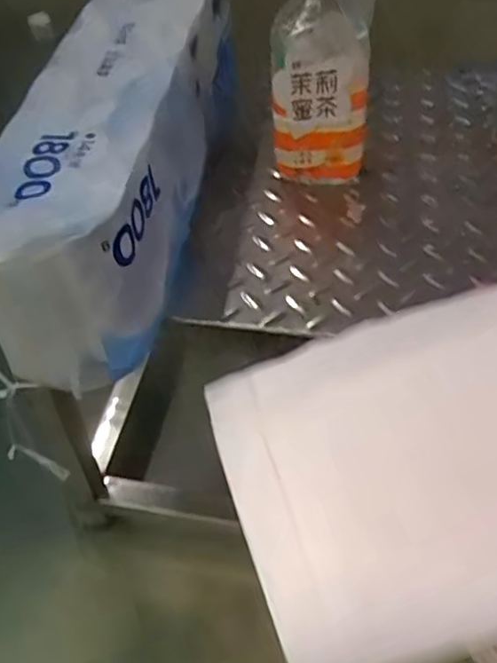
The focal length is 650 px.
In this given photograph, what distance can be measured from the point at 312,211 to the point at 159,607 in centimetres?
52.3

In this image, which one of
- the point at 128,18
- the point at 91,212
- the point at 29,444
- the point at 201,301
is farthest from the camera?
the point at 29,444

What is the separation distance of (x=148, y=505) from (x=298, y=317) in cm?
42.4

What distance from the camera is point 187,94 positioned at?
2.178 ft

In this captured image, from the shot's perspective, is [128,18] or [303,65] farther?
[128,18]

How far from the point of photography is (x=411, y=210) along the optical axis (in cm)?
67.8

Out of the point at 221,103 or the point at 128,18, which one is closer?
the point at 128,18

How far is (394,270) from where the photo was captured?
0.61 metres

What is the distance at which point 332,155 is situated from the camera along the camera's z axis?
0.68m

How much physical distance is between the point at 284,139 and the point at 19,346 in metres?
0.36

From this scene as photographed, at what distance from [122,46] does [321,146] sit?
223 millimetres

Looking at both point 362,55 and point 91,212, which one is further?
point 362,55

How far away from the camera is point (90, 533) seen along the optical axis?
92.8 centimetres

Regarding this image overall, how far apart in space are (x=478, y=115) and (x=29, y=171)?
0.58 m

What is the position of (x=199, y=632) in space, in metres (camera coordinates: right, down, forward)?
(-0.062, 0.378, 0.800)

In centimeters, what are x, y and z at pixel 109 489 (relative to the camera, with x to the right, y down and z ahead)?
(-19.2, 21.8, 88.0)

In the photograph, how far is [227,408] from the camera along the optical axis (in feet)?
0.57

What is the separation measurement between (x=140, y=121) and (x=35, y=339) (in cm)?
20.7

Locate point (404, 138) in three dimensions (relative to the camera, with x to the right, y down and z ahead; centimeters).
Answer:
(18.8, -23.4, 79.3)

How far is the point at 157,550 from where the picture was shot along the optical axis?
87.4cm

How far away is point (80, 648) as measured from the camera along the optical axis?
2.474 ft

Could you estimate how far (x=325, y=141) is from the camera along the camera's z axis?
67.2 centimetres

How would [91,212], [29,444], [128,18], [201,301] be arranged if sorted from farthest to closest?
[29,444] > [128,18] > [201,301] > [91,212]
